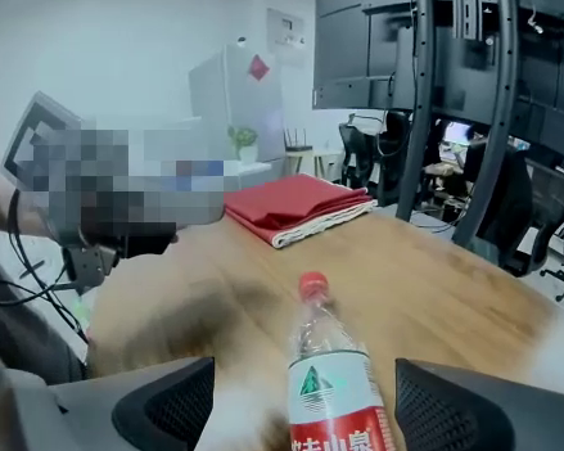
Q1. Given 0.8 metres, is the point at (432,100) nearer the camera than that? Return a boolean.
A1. true

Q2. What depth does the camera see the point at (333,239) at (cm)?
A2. 35.0 centimetres.

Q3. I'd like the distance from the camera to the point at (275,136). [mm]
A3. Depth: 1632 millimetres.

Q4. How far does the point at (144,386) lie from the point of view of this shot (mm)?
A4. It's roughly 42 millimetres from the lens.

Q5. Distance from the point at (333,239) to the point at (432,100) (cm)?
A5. About 49.1 centimetres, straight-line.

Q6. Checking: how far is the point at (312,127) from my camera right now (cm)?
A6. 226.3 centimetres from the camera.

